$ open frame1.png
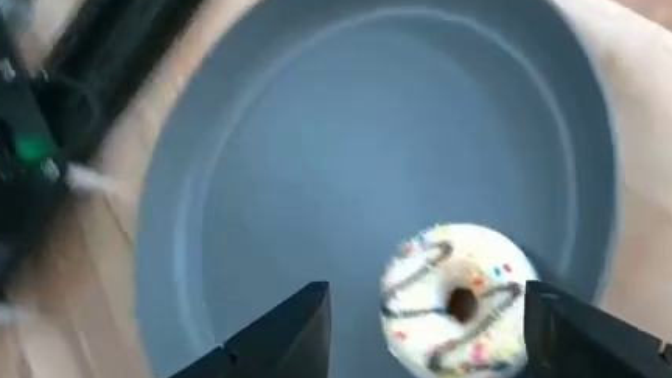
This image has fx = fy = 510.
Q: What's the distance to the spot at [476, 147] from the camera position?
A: 6.6 inches
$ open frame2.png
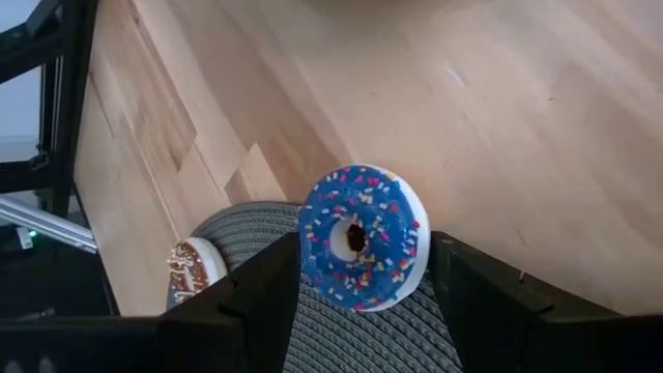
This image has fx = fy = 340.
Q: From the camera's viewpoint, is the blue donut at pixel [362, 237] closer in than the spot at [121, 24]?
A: yep
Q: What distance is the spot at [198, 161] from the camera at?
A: 7.8 inches
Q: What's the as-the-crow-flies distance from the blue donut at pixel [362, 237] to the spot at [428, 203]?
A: 0.9 inches
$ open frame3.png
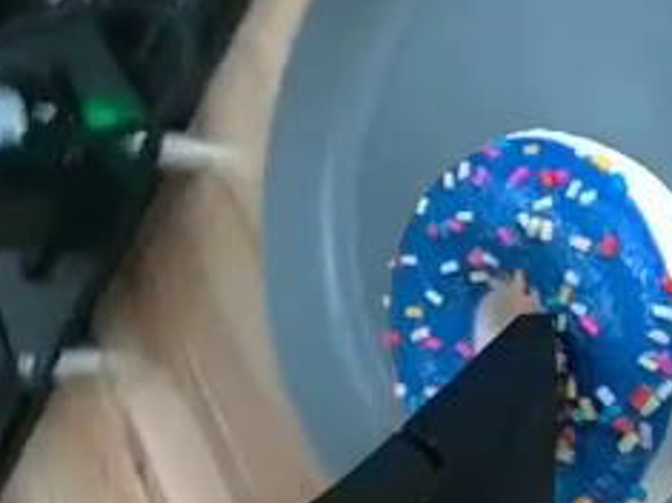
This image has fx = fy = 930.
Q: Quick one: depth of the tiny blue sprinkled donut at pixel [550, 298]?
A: 4.1 inches
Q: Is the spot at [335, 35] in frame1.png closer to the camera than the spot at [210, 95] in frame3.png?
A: yep
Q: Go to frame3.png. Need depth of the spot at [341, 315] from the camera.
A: 10.3 inches
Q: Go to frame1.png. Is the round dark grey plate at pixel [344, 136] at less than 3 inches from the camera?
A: nope
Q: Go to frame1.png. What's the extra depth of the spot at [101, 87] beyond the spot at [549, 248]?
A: 5.7 inches
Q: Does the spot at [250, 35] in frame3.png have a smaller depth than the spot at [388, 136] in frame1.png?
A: nope
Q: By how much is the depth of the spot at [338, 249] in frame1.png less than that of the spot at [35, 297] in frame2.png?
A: 13.0 inches
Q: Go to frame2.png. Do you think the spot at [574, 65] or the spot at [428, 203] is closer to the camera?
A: the spot at [574, 65]
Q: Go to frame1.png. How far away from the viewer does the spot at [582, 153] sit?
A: 5.7 inches
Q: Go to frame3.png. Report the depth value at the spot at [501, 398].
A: 3.2 inches
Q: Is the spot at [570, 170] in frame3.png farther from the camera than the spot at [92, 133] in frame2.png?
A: nope
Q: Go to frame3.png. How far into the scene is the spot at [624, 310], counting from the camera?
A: 3.8 inches
